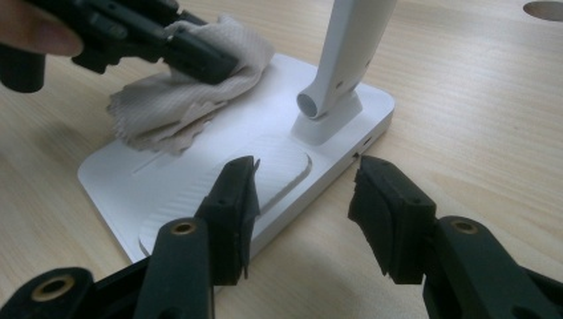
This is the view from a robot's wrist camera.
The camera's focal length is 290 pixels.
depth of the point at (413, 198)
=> Roughly 7.0 cm
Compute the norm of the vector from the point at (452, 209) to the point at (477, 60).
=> Roughly 15.4 cm
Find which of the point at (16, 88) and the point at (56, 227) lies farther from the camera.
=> The point at (16, 88)
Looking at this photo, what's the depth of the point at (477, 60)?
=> Roughly 23.2 cm
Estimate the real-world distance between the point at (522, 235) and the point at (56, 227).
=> Roughly 23.9 cm
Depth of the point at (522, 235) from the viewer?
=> Roughly 13.5 cm
